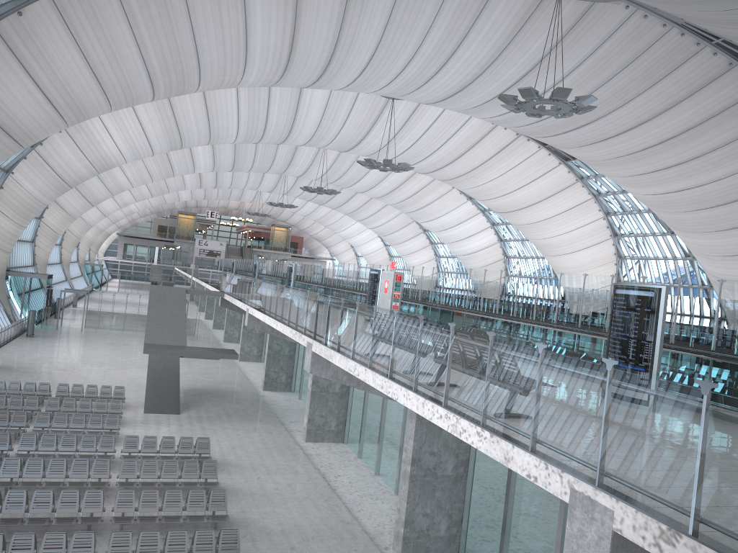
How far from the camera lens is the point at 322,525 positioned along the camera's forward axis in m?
16.5

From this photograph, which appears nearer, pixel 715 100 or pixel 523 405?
pixel 523 405

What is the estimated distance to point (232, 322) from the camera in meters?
53.3

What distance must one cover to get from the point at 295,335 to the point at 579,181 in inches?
1595

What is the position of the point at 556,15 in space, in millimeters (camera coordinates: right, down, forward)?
(7660, -10700, 26176)

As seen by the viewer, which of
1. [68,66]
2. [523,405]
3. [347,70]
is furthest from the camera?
[347,70]

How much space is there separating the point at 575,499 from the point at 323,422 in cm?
2022

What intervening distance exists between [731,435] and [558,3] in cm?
2740

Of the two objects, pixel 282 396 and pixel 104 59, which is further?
pixel 282 396

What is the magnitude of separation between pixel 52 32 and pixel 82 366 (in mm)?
18443

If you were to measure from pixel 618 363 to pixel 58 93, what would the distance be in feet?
88.4

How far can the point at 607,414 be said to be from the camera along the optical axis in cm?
519

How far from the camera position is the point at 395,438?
67.3 ft

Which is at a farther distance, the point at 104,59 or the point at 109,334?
the point at 109,334

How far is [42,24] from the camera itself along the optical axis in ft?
75.9

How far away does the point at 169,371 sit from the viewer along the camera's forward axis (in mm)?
29642

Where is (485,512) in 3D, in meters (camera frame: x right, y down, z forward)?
(2.72, 5.52, 14.95)

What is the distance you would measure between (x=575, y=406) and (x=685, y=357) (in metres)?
5.86

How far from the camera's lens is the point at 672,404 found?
458 centimetres

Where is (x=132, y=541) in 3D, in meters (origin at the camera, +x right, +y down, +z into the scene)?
(-4.84, 5.43, 13.07)

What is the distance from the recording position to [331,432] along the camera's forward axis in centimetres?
2514

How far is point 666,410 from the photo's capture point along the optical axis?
4.63m

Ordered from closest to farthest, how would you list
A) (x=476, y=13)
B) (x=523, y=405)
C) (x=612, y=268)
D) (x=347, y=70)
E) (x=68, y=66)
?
(x=523, y=405), (x=68, y=66), (x=476, y=13), (x=347, y=70), (x=612, y=268)
